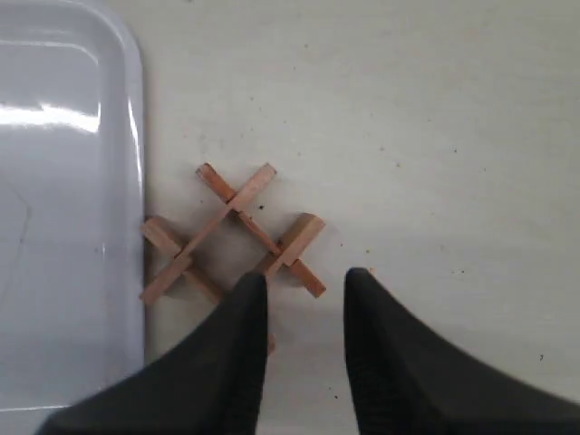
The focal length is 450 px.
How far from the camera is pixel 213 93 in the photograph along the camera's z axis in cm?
20.6

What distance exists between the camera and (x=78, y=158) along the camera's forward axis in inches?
7.65

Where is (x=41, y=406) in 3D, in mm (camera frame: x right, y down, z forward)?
(-105, 88, 191)

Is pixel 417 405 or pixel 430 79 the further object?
pixel 430 79

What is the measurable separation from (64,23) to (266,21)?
0.088m

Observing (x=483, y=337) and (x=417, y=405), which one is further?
(x=483, y=337)

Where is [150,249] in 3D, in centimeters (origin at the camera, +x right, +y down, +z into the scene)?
(-6.2, 2.2, 20.1)

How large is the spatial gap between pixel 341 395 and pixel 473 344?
0.240 feet

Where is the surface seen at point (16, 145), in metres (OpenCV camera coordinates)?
(-0.115, -0.023, 0.190)

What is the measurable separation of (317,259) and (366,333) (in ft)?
0.402

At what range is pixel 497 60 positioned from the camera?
232 mm

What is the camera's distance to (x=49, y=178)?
0.631 ft

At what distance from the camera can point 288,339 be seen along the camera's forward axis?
0.212 metres

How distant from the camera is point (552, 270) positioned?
0.238m

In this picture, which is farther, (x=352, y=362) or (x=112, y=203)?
(x=112, y=203)

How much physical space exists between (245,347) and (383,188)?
0.498 ft

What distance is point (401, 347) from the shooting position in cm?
7.7

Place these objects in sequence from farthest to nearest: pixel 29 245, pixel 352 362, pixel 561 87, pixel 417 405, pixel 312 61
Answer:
pixel 561 87, pixel 312 61, pixel 29 245, pixel 352 362, pixel 417 405

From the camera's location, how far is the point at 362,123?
0.219 metres

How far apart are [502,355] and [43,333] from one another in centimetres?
22.0

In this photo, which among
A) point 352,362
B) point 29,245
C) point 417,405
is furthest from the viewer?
point 29,245

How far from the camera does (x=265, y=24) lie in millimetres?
211

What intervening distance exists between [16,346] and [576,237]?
27.6 centimetres
